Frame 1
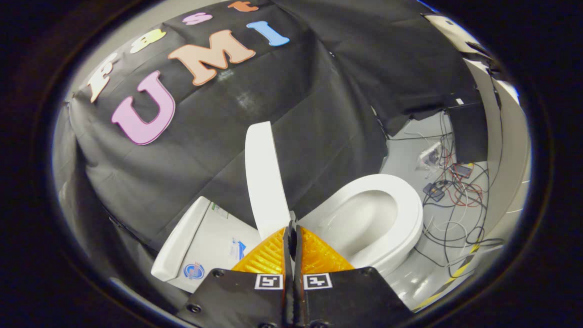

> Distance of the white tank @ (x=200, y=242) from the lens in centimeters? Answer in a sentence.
Its depth is about 26.8 cm.
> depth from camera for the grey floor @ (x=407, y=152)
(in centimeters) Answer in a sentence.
Its depth is about 94.4 cm.
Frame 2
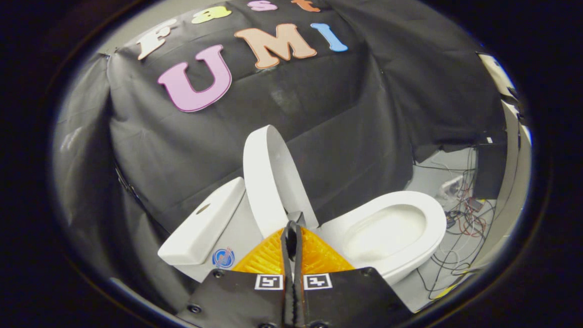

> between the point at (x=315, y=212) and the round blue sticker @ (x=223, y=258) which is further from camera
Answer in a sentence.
That would be the point at (x=315, y=212).
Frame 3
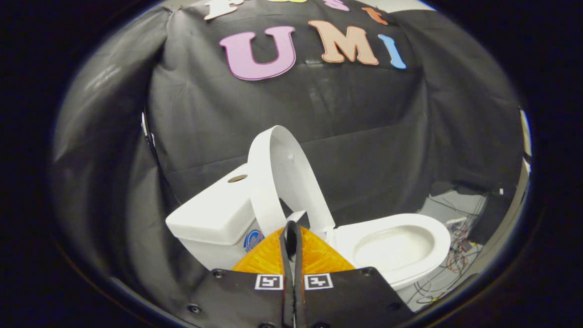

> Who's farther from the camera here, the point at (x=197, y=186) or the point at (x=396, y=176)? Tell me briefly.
The point at (x=396, y=176), by depth.
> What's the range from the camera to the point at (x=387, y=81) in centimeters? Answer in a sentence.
It's roughly 63.5 cm from the lens.
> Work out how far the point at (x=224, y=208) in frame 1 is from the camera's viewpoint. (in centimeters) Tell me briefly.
59.5 cm.
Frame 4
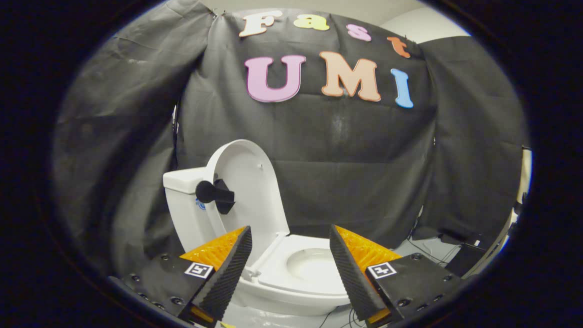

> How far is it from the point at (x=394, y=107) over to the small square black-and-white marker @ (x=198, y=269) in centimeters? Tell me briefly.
About 102.0 cm.
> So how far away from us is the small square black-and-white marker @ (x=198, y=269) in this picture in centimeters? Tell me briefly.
Approximately 6.1 cm.
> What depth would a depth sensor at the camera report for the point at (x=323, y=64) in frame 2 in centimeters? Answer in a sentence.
I'd estimate 66.6 cm.
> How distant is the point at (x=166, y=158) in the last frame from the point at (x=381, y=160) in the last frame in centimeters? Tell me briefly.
Estimated: 107.9 cm.
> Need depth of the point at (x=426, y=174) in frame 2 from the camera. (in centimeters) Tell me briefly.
About 92.0 cm.
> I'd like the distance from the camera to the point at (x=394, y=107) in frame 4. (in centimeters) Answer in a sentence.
Its depth is about 73.6 cm.
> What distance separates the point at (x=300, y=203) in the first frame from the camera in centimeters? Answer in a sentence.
The point at (x=300, y=203) in the first frame sits about 74.1 cm away.
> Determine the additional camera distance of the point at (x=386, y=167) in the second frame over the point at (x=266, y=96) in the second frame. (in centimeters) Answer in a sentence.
The point at (x=386, y=167) in the second frame is 25.8 cm farther back.
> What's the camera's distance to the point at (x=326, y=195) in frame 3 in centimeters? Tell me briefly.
67.9 cm from the camera.
